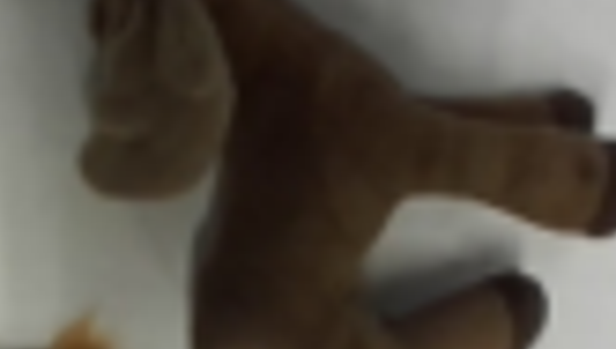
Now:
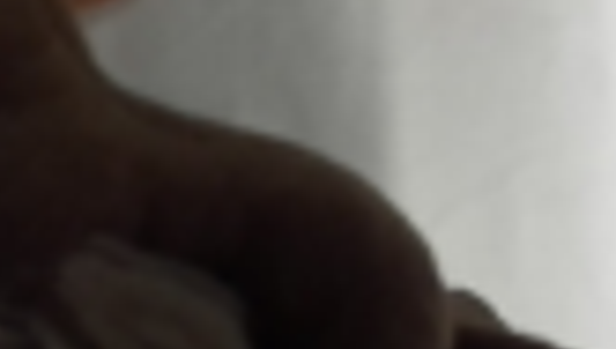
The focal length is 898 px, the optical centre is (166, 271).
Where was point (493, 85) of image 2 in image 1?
hidden
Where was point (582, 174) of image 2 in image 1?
hidden
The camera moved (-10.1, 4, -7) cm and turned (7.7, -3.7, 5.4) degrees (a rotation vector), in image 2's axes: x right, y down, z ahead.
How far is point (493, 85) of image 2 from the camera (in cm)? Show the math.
Match in image 1: hidden, so can't triangulate
Depth ≈ 36.5 cm
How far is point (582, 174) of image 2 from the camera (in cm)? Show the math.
Match in image 1: hidden, so can't triangulate
Depth ≈ 37.4 cm
